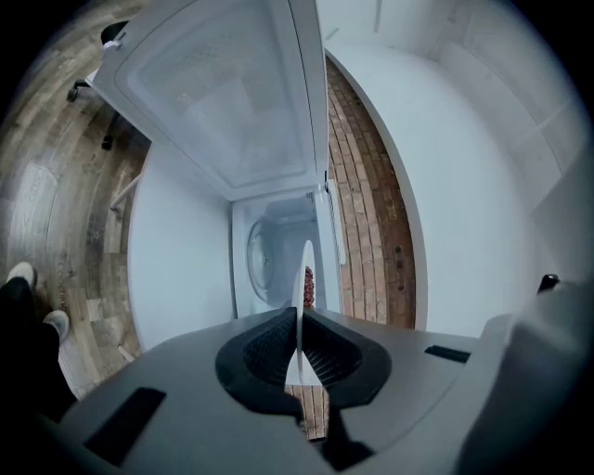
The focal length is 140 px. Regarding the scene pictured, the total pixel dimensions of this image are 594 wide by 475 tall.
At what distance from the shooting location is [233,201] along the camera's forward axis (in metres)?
0.334

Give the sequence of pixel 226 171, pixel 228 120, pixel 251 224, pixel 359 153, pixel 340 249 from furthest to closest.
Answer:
pixel 359 153, pixel 251 224, pixel 340 249, pixel 226 171, pixel 228 120

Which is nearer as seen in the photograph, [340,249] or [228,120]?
[228,120]

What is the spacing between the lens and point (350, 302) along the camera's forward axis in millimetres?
623

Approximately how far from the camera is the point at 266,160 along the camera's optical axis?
21.4cm

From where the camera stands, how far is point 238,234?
1.038ft

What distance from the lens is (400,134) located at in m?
0.558

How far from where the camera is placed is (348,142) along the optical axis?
743 mm

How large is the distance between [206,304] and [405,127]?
1.140 meters

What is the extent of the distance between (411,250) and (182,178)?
2.968 feet

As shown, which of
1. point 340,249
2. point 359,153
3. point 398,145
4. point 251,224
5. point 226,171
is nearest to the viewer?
point 226,171

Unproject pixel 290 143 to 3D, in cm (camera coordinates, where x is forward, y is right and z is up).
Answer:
(18.4, -1.1, 13.9)

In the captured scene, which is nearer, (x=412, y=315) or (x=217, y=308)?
(x=217, y=308)

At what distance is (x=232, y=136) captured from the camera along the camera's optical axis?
162mm

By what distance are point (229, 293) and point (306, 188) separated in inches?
11.61

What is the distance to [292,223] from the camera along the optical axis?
0.544 meters

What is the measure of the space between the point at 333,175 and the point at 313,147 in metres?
0.597

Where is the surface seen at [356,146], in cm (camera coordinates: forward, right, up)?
(73.1, 36.2, 55.9)

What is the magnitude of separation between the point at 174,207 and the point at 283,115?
0.208 m

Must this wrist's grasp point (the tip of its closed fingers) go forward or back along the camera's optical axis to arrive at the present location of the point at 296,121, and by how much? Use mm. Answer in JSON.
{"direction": "forward", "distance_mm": 39}

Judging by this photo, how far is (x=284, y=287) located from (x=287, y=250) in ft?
0.476

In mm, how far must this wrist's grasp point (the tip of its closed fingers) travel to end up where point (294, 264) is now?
428

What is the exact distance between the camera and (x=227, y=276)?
29.4cm

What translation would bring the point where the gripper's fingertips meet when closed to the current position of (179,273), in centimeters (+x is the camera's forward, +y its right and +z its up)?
(6.5, -18.9, -0.2)

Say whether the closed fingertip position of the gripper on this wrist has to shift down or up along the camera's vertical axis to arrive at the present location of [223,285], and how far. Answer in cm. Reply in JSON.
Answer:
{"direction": "down", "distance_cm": 5.1}

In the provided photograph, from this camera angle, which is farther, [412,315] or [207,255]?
[412,315]

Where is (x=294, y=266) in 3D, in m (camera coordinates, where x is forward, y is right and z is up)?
(0.533, -0.011, -0.114)
